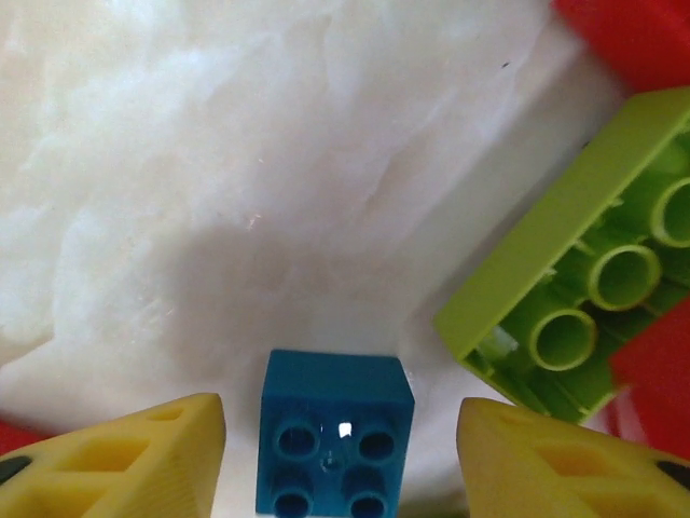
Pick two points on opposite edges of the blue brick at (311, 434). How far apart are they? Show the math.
Physical size ≈ 3.1 cm
Opposite edges: (259, 431), (408, 441)
Size in pixels = √((408 - 259)² + (441 - 431)²) = 149 px
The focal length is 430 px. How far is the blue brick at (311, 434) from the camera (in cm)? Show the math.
Depth = focal length × physical size / size in pixels = 430 × 3.1 / 149 = 8.9 cm
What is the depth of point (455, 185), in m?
0.09
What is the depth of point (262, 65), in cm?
8.6
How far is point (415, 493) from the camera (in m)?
0.12
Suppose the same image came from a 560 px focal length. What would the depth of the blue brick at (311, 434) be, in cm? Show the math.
Depth = focal length × physical size / size in pixels = 560 × 3.1 / 149 = 11.7 cm
